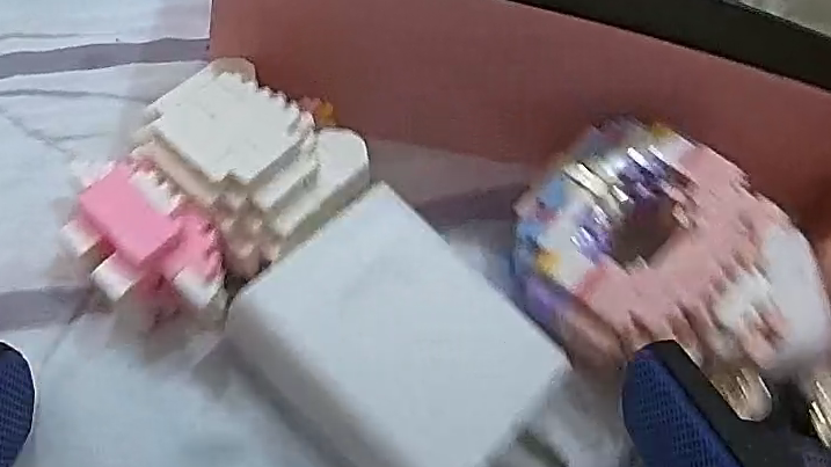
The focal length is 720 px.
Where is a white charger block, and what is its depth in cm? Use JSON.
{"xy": [412, 370], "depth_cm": 11.2}
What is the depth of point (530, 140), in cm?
15.9
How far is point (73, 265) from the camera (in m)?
0.131
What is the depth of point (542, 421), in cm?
12.9
